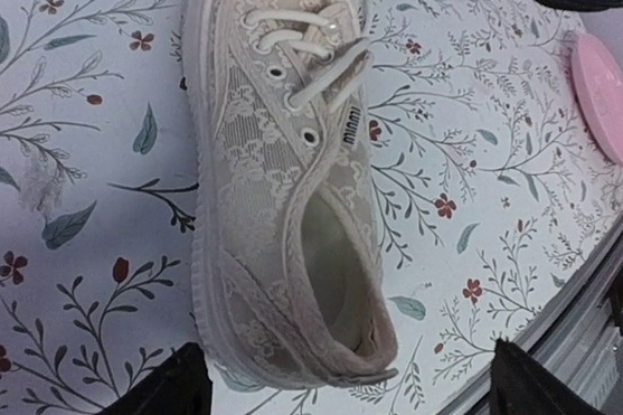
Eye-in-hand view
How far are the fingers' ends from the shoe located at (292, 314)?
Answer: roughly 2.6 centimetres
